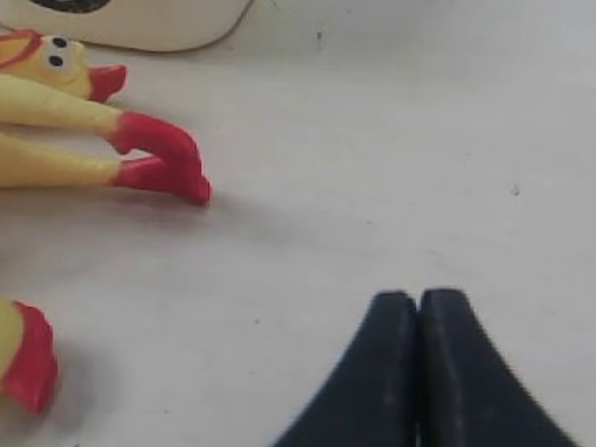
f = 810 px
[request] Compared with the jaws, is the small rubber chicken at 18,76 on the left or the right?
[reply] Left.
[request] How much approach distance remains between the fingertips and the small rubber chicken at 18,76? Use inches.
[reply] 10.9 inches.
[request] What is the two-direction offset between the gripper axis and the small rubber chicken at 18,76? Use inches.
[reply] 7.4 inches left, then 1.6 inches down.
